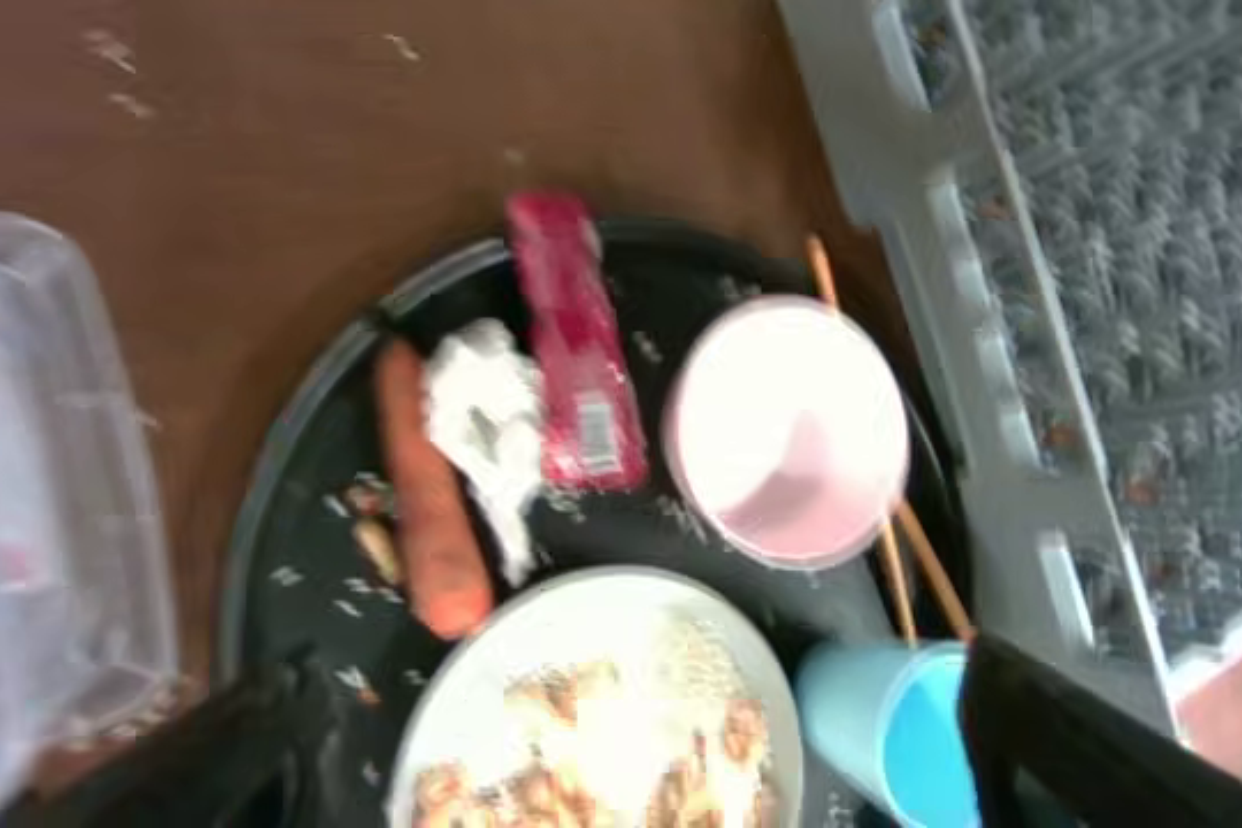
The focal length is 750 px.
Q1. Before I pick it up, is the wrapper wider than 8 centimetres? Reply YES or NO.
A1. NO

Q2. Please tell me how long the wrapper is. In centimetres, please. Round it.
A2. 14 centimetres

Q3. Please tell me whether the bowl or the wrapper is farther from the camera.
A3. the bowl

